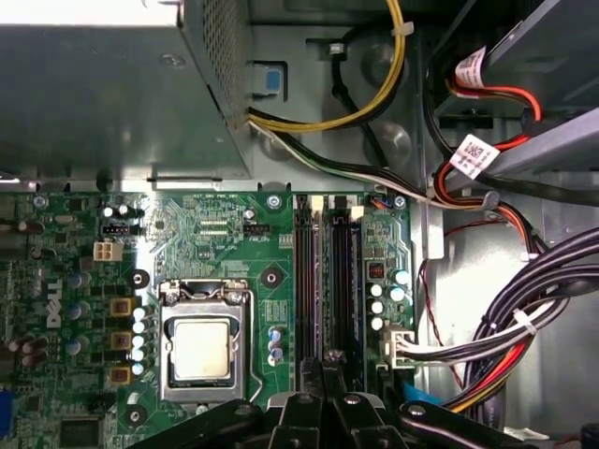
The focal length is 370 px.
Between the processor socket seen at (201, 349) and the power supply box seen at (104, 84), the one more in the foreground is the power supply box.
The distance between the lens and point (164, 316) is 203 mm.
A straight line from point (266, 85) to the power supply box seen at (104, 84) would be 145 mm long.
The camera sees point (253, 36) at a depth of 233 mm.
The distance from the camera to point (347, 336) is 204 mm.
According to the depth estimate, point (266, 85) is 231 mm from the camera.
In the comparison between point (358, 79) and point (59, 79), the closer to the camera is point (59, 79).
